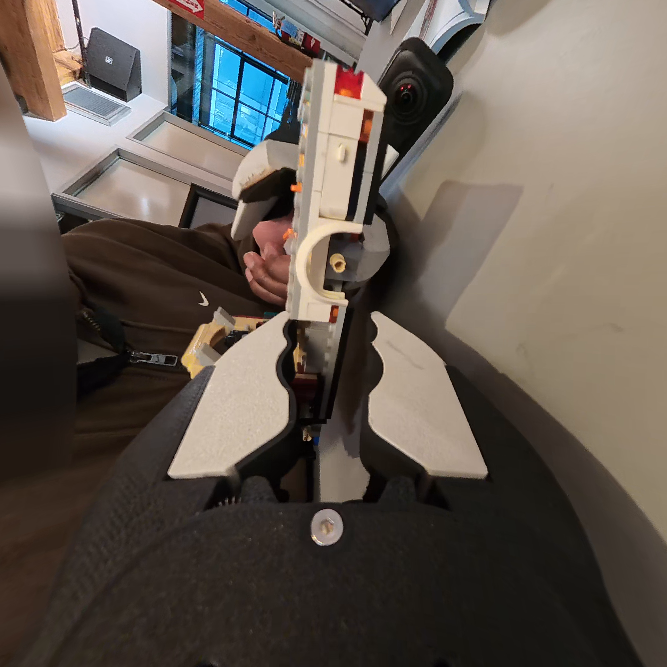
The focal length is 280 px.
Q1. So which is further, the spot at (311, 444) or the spot at (362, 181)?
A1. the spot at (311, 444)

Q2. camera distance: the spot at (175, 299) less than the spot at (458, 446)? Yes or no?
A2. no

Q3. How far off is the spot at (616, 279) from whoever took this picture in metres?
A3. 0.083m

Q4. Would you say the spot at (220, 302) sits under 0.6m away from the camera? Yes or no?
A4. yes

Q5. Could you work out the distance between the spot at (311, 444) and the spot at (616, 279) in metres?
A5. 0.254m

Q6. What distance is the spot at (39, 586) from the camera at in metres?
A6. 0.175m

Q7. How far is the spot at (362, 181) away from the spot at (175, 299) in metres?
A7. 0.290m

